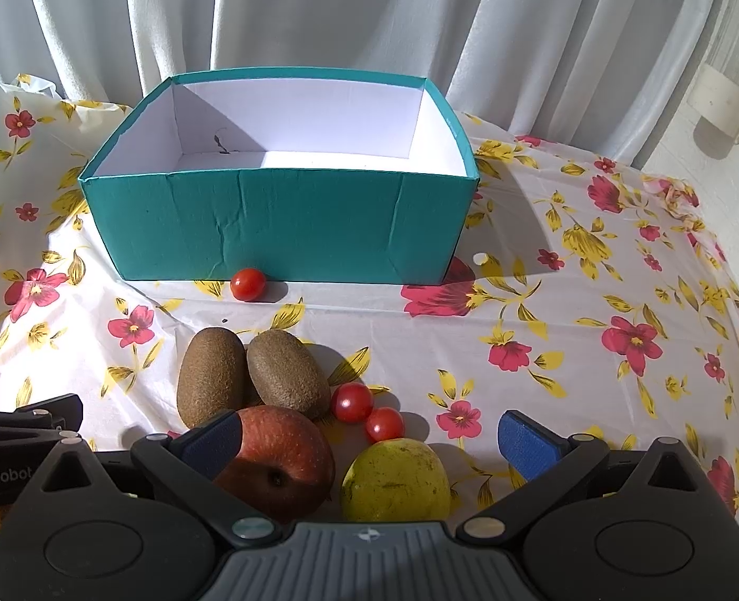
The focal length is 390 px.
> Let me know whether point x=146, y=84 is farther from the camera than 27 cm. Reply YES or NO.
YES
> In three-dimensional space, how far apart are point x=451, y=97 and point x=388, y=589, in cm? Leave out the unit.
60.3
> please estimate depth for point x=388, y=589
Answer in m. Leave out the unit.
0.042
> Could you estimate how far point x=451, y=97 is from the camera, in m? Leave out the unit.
0.523
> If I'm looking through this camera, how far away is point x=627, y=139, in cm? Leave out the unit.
54.7
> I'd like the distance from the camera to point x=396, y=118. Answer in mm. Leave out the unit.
414
